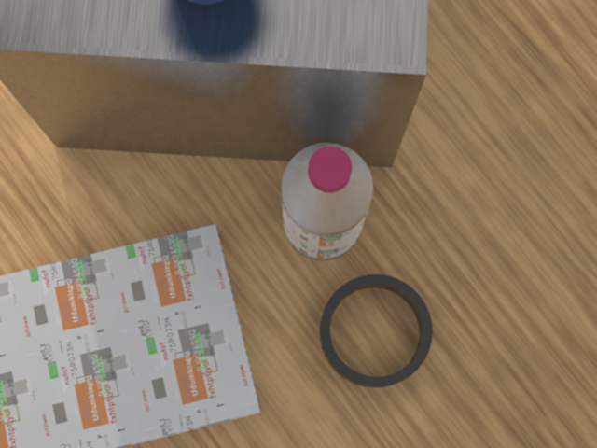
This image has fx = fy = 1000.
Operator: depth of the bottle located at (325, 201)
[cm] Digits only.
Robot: 70.7
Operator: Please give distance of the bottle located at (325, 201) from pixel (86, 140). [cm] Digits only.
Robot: 25.0
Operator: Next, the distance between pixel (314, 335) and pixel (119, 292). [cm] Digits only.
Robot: 16.7
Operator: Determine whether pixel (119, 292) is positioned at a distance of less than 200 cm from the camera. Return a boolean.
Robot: true
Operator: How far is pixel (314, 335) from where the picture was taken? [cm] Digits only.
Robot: 84.5
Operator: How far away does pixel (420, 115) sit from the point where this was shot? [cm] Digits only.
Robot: 88.5
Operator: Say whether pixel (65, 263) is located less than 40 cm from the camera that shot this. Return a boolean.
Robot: false
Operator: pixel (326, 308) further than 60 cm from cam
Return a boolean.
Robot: true
